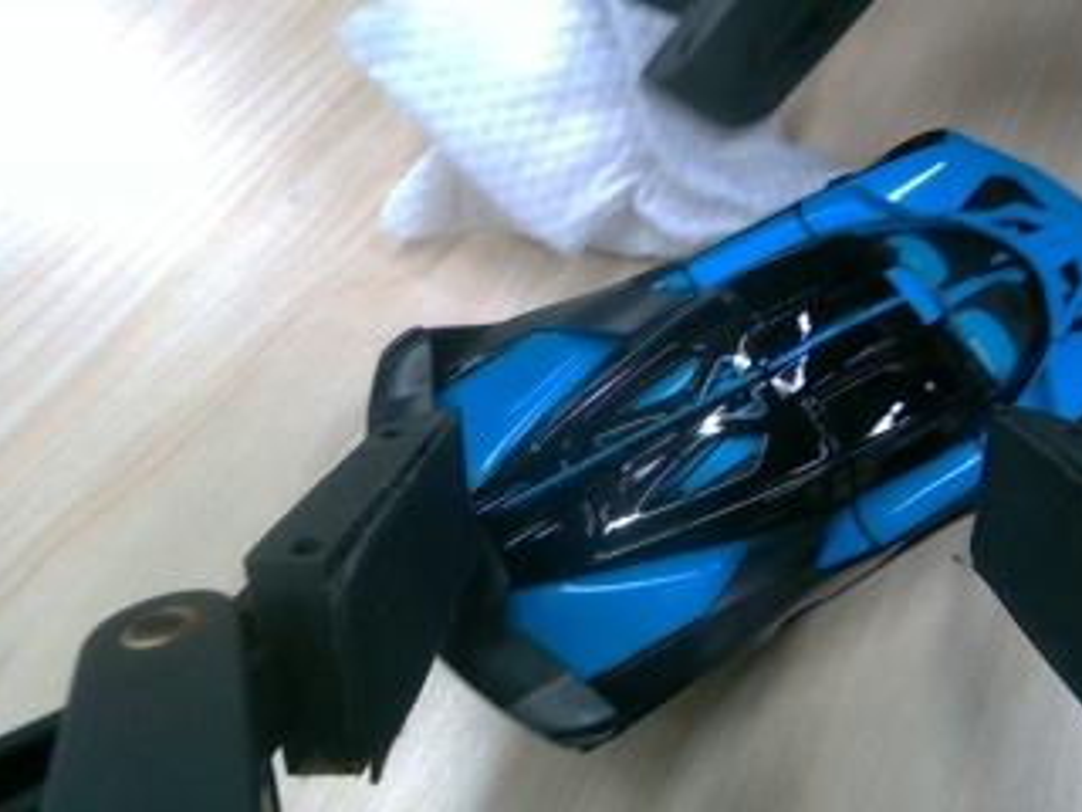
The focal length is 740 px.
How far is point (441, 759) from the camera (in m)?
0.121
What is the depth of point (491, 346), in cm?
12.0
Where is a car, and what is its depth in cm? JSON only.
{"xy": [725, 414], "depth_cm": 11.2}
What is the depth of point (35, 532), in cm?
13.6
